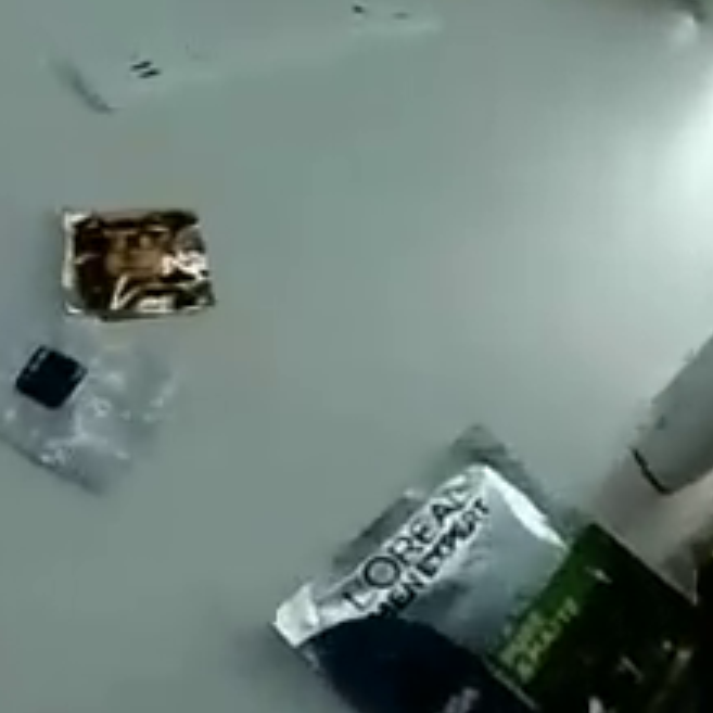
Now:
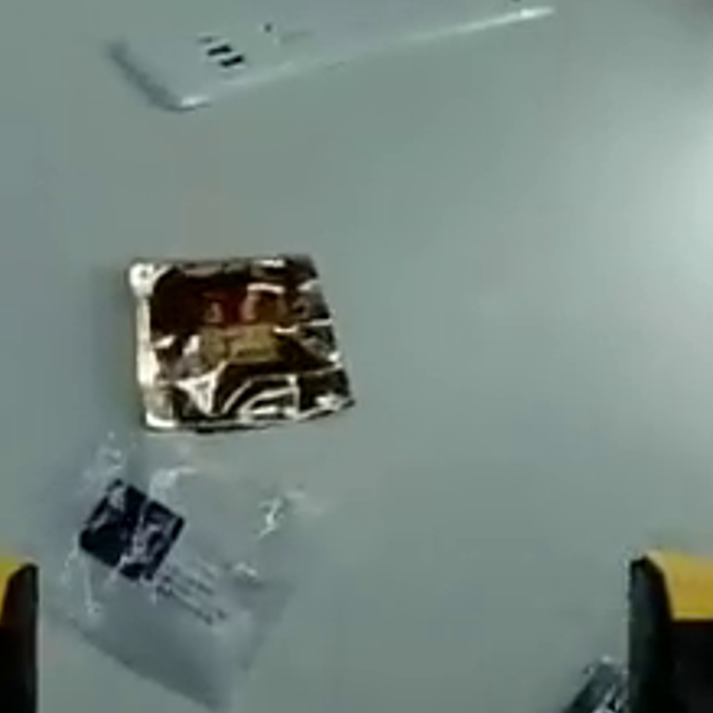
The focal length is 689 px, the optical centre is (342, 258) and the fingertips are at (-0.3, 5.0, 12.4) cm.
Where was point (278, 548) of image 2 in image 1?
[154, 394]
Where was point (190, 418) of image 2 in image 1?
[97, 309]
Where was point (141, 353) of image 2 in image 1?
[65, 267]
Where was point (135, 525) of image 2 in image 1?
[52, 373]
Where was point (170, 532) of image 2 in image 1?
[78, 377]
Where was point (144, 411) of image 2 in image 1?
[65, 304]
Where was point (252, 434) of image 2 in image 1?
[142, 322]
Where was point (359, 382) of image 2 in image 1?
[224, 292]
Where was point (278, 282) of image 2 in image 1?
[167, 225]
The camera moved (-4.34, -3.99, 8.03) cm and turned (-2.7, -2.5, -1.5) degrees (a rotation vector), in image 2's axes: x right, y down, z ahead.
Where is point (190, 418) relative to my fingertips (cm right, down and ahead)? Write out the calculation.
Same point in image 1: (97, 309)
Lens distortion: small
Corrected for the turn = (97, 309) rotated by (2.7, 2.5, 1.5) degrees = (130, 270)
Shift in y = 270 - 418 = -148 px
Pixels from centre = 270 - 258 = 12 px
Depth = (focal length · move down - pixels from centre · move ahead) / shift = (689 · (-3.99) - 12 · 8.03) / (-148) = (-2749.11 - 96.36) / (-148) = -2845.47 / (-148) = 19.2 cm
Right of the camera ≈ -4.4 cm
Down from the camera ≈ 4.6 cm
From the fingertips = (right, down, depth) - fingertips = (-4.4, 4.6, 19.2) - (-0.3, 5.0, 12.4) = (-4.1, -0.4, 6.8) cm
Would closing now pinch that exact spot? no
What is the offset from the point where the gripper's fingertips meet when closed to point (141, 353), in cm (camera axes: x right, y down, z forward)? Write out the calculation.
Same point in image 1: (65, 267)
Lens distortion: large, but it mostly cancels out here
Corrected for the turn = (65, 267) rotated by (2.7, 2.5, 1.5) degrees = (99, 228)
Shift in y = 228 - 353 = -125 px
Pixels from centre = 228 - 258 = -30 px
Depth = (focal length · move down - pixels from centre · move ahead) / shift = (689 · (-3.99) - (-30) · 8.03) / (-125) = (-2749.11 - (-240.9)) / (-125) = -2508.21 / (-125) = 20.1 cm
Right of the camera ≈ -6.1 cm
Down from the camera ≈ 2.9 cm
From the fingertips = (right, down, depth) - fingertips = (-6.1, 2.9, 20.1) - (-0.3, 5.0, 12.4) = (-5.8, -2.1, 7.7) cm
Would closing now pinch that exact spot? no
